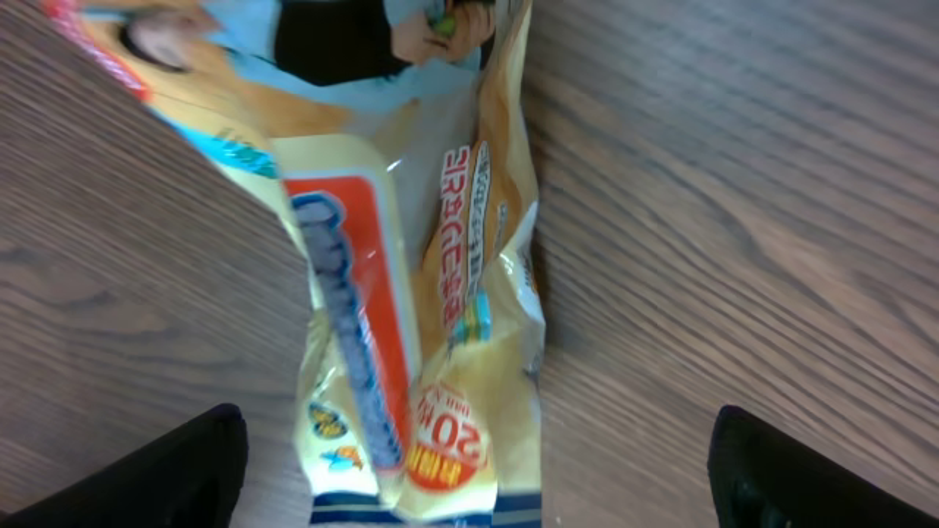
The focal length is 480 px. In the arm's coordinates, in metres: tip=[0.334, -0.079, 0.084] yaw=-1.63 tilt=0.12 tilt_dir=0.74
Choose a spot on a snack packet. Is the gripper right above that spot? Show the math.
Snack packet: pixel (341, 100)
Where the gripper would land: (485, 303)
Offset right in the image ≈ -0.025 m
Offset up in the image ≈ 0.063 m
Image right, in the arm's axes = (cos(yaw), sin(yaw)) = (cos(-1.63), sin(-1.63)) = (-0.059, -0.998)
Image up, in the arm's axes = (-sin(yaw), cos(yaw)) = (0.998, -0.059)
Move = offset right · image right + offset up · image up = -0.025 · (-0.059, -0.998) + 0.063 · (0.998, -0.059) = (0.064, 0.021) m
New position = tip + move = (0.334, -0.079) + (0.064, 0.021) = (0.398, -0.058) m
Distance to move = √(0.064² + 0.021²) = 0.067 m
Lined up (within 0.02 m)? 0.067 ≥ 0.02, so no
